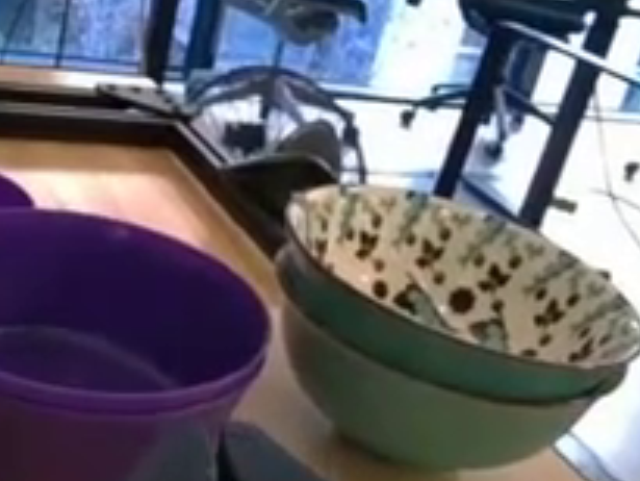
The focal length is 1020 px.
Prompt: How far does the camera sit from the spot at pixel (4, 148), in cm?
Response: about 66.8cm

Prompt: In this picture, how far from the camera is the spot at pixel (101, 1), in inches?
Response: about 131.5in

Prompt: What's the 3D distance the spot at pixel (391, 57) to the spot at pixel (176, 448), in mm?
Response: about 3611mm

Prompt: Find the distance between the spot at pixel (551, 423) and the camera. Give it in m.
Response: about 0.323m

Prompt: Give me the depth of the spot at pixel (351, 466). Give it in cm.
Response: about 34.4cm

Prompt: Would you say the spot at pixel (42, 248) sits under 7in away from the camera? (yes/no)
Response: no

